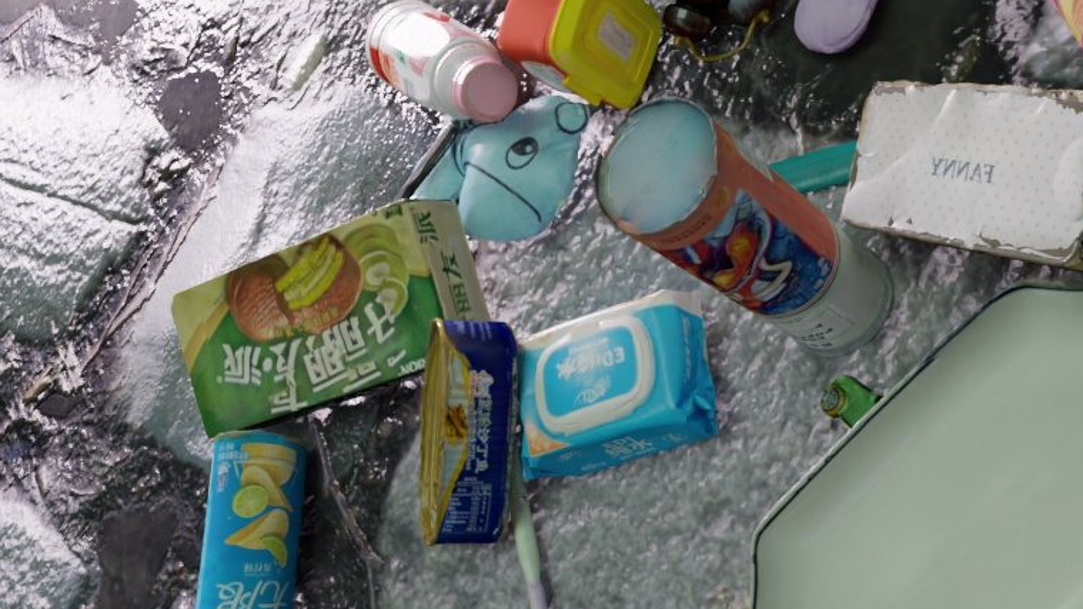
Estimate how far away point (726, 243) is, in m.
0.66
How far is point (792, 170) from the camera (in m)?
0.81
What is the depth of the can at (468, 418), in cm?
84.0
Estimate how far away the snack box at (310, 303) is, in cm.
94.3
